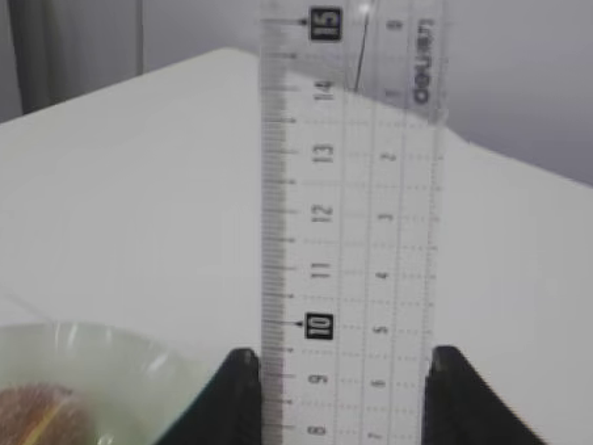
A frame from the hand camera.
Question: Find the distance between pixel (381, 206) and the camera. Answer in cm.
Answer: 10.2

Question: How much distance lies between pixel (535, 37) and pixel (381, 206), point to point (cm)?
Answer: 86.7

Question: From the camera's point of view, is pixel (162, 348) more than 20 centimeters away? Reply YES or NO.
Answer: YES

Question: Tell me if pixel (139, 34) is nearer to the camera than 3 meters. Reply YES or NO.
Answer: YES

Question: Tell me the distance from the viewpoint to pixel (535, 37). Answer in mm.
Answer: 870

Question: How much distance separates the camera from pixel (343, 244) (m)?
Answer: 0.104

